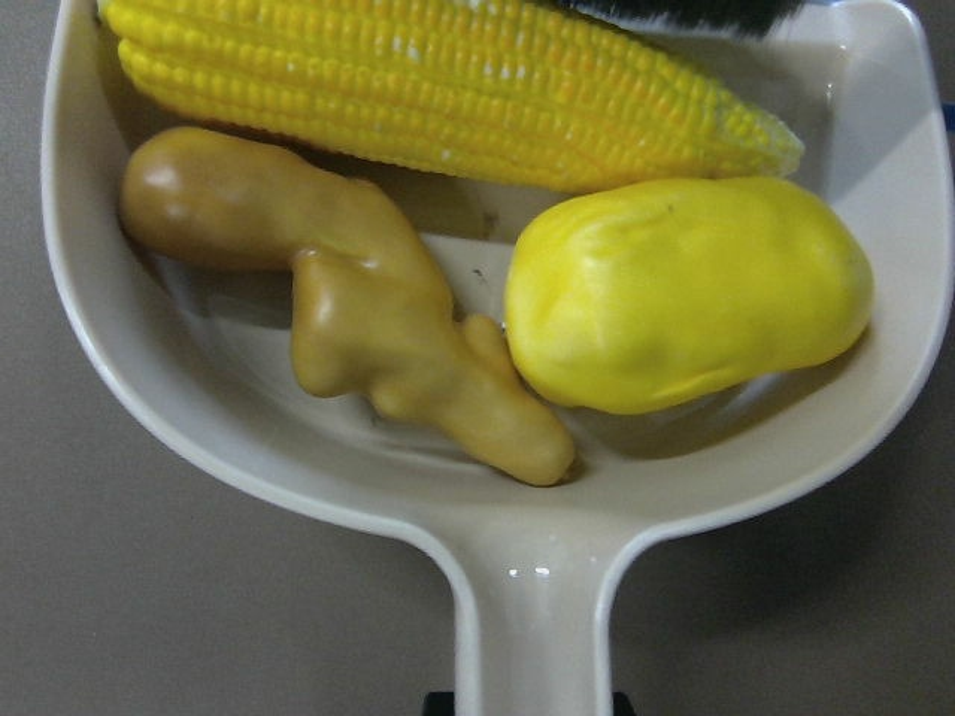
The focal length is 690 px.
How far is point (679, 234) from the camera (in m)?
0.16
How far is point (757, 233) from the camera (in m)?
0.16
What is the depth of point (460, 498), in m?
0.17
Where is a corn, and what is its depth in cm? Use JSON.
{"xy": [493, 90], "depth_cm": 16.8}
